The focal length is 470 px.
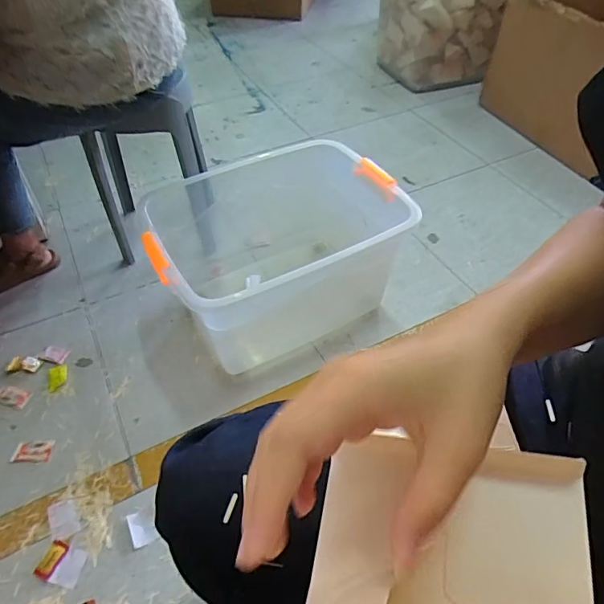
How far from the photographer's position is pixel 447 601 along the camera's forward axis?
21.8cm

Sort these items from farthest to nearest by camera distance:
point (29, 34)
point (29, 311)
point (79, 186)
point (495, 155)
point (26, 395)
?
1. point (495, 155)
2. point (79, 186)
3. point (29, 311)
4. point (26, 395)
5. point (29, 34)

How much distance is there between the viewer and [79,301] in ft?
3.838

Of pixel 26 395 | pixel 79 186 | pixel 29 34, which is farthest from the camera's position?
pixel 79 186

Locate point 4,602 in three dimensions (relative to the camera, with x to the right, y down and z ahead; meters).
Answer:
(-0.486, 0.491, 0.761)

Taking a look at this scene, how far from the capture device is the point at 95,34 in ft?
2.526

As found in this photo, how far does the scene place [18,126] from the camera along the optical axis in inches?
36.96

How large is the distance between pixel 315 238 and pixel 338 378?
3.578 feet

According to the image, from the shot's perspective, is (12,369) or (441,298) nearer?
(12,369)

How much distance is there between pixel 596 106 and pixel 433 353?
0.237m

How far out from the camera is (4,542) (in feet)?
2.684

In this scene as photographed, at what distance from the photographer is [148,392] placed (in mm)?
1023

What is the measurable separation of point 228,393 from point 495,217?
0.940m

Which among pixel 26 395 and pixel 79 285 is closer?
pixel 26 395

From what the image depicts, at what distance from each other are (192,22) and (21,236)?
1.665 m

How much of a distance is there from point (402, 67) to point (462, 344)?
1.985 metres

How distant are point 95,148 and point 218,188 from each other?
284 mm

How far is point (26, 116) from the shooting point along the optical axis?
2.980ft

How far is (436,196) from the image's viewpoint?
4.783ft

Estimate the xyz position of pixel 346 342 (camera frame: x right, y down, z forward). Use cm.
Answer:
(10.5, 9.5, 109.6)

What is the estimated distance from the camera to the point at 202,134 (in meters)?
1.666

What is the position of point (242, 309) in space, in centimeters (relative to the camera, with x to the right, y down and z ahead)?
(-10.7, 1.4, 83.3)

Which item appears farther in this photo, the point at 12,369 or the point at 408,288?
the point at 408,288
